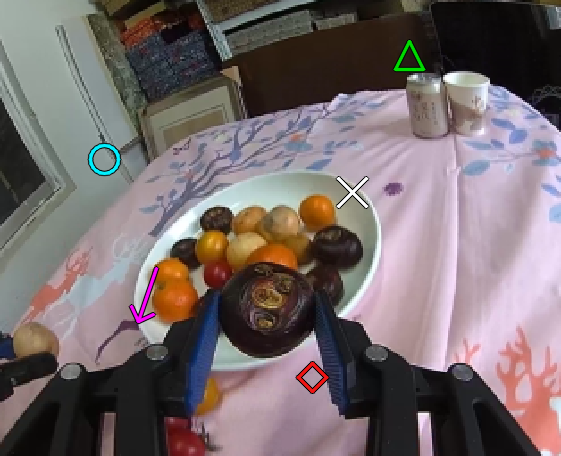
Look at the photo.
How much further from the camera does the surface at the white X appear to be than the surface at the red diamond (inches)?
3.8
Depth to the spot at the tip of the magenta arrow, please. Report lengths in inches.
9.7
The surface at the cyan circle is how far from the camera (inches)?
52.5
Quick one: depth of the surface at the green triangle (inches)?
36.5
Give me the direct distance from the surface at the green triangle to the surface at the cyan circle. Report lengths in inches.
59.9
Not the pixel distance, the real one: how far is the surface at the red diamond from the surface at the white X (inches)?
7.1
